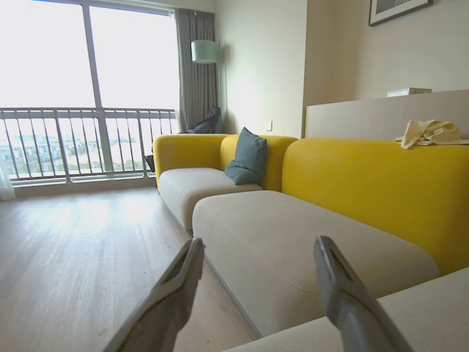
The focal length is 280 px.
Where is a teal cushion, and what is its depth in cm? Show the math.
Location: (246, 167)
Edges: (239, 184), (259, 137)
Size in pixels = √((259 − 239)² + (184 − 137)²) = 51 px
Actual size ≈ 33.8 cm
Distance = focal length × actual size ÷ size in pixels = 280 × 33.8 ÷ 51 = 185.6 cm
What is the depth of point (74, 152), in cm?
319.1
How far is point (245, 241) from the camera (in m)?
0.982
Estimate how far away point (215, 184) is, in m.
1.792
